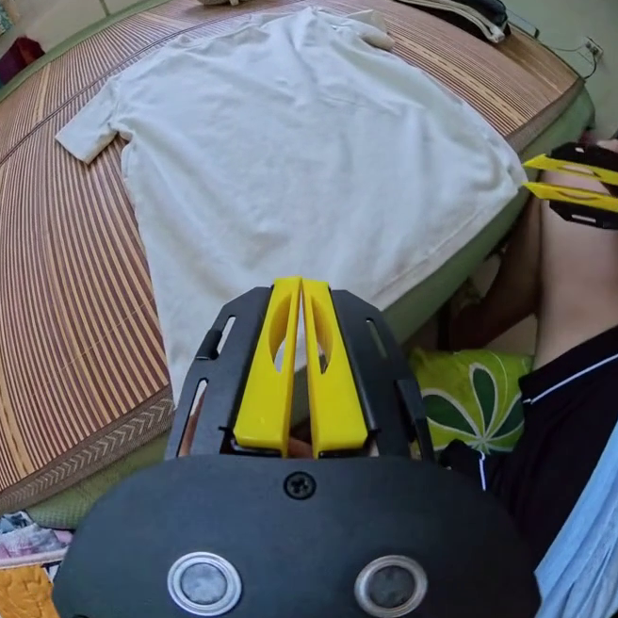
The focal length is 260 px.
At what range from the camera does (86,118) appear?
0.344 m

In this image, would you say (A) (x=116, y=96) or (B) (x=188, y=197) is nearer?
(B) (x=188, y=197)

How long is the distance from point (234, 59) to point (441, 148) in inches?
16.89

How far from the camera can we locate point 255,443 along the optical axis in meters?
0.065

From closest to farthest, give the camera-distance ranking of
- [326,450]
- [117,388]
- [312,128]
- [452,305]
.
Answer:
1. [326,450]
2. [117,388]
3. [312,128]
4. [452,305]

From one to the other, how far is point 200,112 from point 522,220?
62.6cm

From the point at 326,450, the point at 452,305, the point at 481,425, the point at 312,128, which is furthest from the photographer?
the point at 452,305

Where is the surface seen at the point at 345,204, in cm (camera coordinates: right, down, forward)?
(4.5, -12.6, 30.5)

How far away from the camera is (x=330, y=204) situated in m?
0.303

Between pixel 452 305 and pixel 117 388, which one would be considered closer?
pixel 117 388

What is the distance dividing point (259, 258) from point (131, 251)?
168 mm

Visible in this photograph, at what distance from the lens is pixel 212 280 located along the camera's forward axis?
271 millimetres

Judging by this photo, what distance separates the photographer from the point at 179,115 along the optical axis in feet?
1.030

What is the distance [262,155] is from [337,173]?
10.3cm

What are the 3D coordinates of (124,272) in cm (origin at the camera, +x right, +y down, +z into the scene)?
(-22.5, -4.0, 27.3)

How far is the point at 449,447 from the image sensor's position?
14.63 inches

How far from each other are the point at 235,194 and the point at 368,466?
0.312 metres

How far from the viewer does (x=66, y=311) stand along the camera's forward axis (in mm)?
260

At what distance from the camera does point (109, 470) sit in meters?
0.231

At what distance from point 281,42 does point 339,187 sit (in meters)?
0.419

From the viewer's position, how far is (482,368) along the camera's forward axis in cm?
41.5

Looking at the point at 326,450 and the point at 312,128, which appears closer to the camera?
the point at 326,450

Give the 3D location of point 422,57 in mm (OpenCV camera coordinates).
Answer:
(272, -553, 395)
